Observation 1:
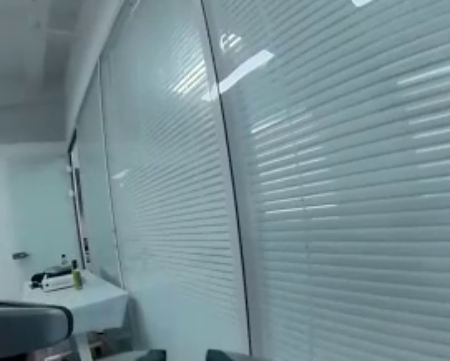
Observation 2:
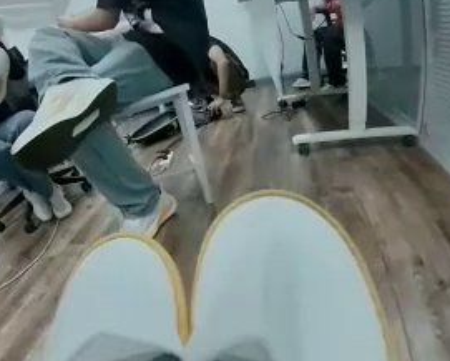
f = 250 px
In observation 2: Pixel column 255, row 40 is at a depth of 270.8 cm.
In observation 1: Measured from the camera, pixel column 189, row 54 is 75.1 cm away.
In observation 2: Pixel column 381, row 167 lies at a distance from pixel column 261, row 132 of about 74.8 cm.
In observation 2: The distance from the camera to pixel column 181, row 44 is 71.5 cm.
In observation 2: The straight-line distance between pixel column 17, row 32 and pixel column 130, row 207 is 312.7 cm.
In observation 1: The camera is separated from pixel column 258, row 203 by 57.9 cm.
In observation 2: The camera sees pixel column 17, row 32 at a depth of 222.7 cm.
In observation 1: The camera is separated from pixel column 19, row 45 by 221.5 cm.
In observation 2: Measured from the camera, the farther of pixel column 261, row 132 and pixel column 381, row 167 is pixel column 261, row 132.
